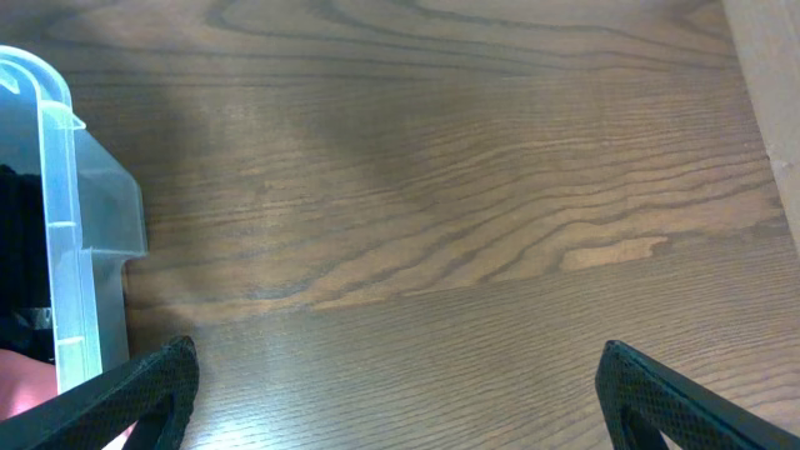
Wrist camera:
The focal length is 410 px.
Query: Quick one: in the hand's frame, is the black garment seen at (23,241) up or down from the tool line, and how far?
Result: 5.8 centimetres down
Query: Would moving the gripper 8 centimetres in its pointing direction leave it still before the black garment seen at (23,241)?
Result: Yes
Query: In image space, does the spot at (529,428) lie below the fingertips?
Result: Yes
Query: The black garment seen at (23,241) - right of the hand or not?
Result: No
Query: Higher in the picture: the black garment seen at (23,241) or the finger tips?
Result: The black garment seen at (23,241)
